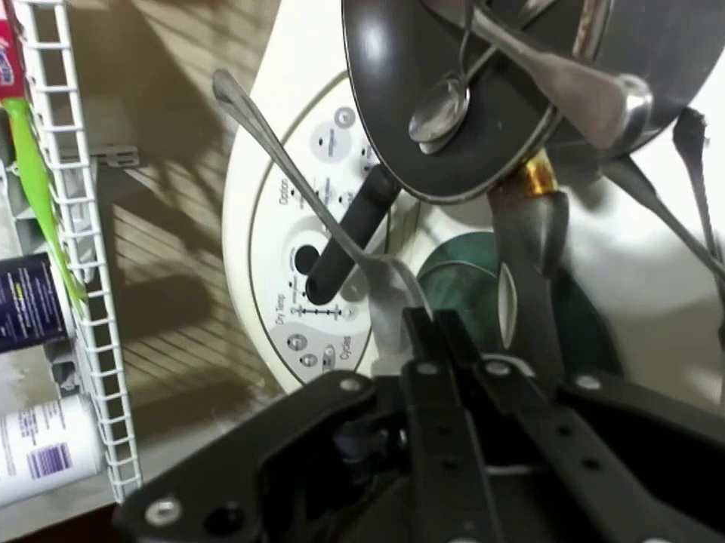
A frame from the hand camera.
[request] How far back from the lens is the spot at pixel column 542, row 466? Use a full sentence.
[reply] The image puts the spot at pixel column 542, row 466 at a depth of 0.093 metres.
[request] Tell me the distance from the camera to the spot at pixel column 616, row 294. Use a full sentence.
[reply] The distance between the lens and the spot at pixel column 616, row 294 is 0.380 metres.
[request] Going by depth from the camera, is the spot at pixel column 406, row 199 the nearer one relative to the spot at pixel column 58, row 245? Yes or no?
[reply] No
